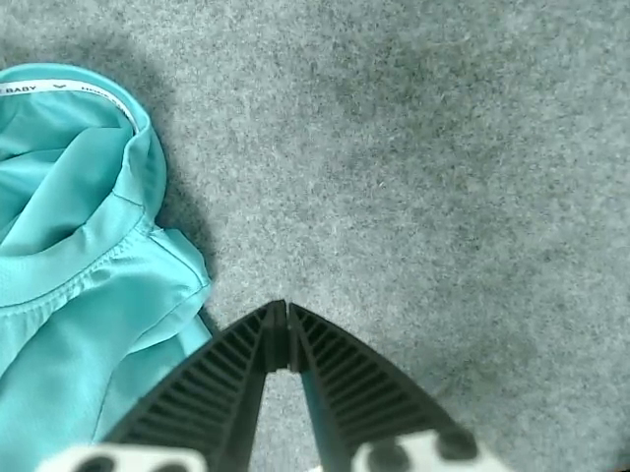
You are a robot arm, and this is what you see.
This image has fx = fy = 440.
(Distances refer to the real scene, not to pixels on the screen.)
As the crow flies, the spot at (437, 58) to the spot at (76, 228) is 19 cm.
The spot at (74, 234) and the spot at (404, 215) are 16 cm apart.
The vector from the spot at (98, 100) to the spot at (147, 162) has a length of 4 cm.
Depth comparison of the spot at (502, 337) and the spot at (74, 234): the farther is the spot at (502, 337).
